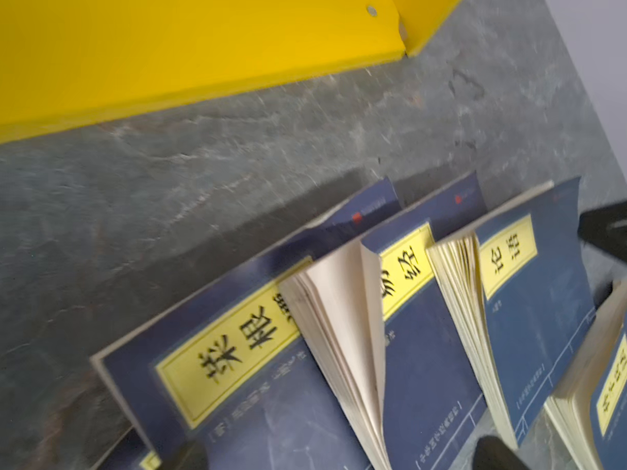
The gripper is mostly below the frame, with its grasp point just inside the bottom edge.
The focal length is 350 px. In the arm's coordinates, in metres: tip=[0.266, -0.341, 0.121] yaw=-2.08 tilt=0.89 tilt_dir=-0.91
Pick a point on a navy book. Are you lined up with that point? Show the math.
Navy book: at (213, 375)
Going straight down, the gripper lands at: (256, 434)
Error right in the picture ≈ -0.023 m
Error up in the picture ≈ 0.024 m
Picture right, in the arm's axes = (cos(yaw), sin(yaw)) = (cos(-2.08), sin(-2.08)) = (-0.487, -0.873)
Picture up, in the arm's axes = (-sin(yaw), cos(yaw)) = (0.873, -0.487)
Move = error right × picture right + error up × picture up = -0.023 × (-0.487, -0.873) + 0.024 × (0.873, -0.487) = (0.032, 0.008) m
New position = tip + move = (0.266, -0.341) + (0.032, 0.008) = (0.298, -0.333) m
Length of the move = √(0.032² + 0.008²) = 0.033 m
Lined up (within 0.02 m)? 0.033 ≥ 0.02, so no
